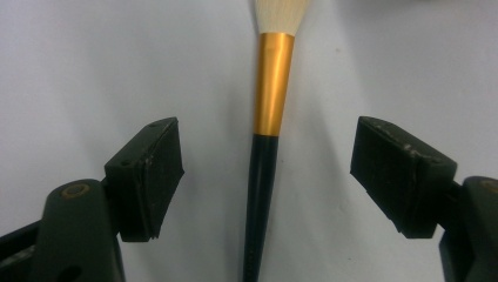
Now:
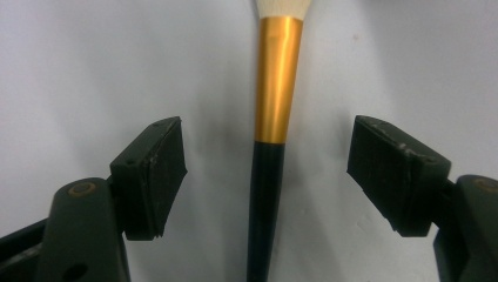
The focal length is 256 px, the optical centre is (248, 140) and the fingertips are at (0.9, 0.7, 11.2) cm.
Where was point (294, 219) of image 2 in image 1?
[285, 203]
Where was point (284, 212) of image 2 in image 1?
[277, 196]
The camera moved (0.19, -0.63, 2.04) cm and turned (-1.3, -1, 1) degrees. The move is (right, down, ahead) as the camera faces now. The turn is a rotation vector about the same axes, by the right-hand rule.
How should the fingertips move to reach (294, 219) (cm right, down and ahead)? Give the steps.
Match in image 1: (285, 203)
Lens distortion: small
Without the rotation = (285, 203) rotated by (1.3, 1, -1) degrees = (290, 196)
Shift in y = 196 - 219 = -23 px
Pixels from centre = 196 - 140 = 56 px
Depth = (focal length * move down - pixels from centre * move ahead) / shift = (256 * (-0.63) - 56 * 2.04) / (-23) = (-161.28 - 114.24) / (-23) = -275.52 / (-23) = 12.0 cm
Right of the camera = (x - centre x) * depth / focal length = (294 - 248) * 12.0 / 256 = 2.2 cm
Down from the camera = (y - centre y) * depth / focal length = (219 - 140) * 12.0 / 256 = 3.7 cm
Offset = (right, down, depth) - fingertips = (2.2, 3.7, 12.0) - (0.9, 0.7, 11.2) = (1.3, 3.0, 0.8) cm
Between the fingers? no
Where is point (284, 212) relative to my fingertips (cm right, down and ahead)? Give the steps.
Match in image 1: (277, 196)
Lens distortion: small
Without the rotation = (277, 196) rotated by (1.3, 1, -1) degrees = (282, 190)
Shift in y = 190 - 212 = -22 px
Pixels from centre = 190 - 140 = 50 px
Depth = (focal length * move down - pixels from centre * move ahead) / shift = (256 * (-0.63) - 50 * 2.04) / (-22) = (-161.28 - 102) / (-22) = -263.28 / (-22) = 12.0 cm
Right of the camera = (x - centre x) * depth / focal length = (284 - 248) * 12.0 / 256 = 1.7 cm
Down from the camera = (y - centre y) * depth / focal length = (212 - 140) * 12.0 / 256 = 3.4 cm
Offset = (right, down, depth) - fingertips = (1.7, 3.4, 12.0) - (0.9, 0.7, 11.2) = (0.8, 2.7, 0.8) cm
Between the fingers? no
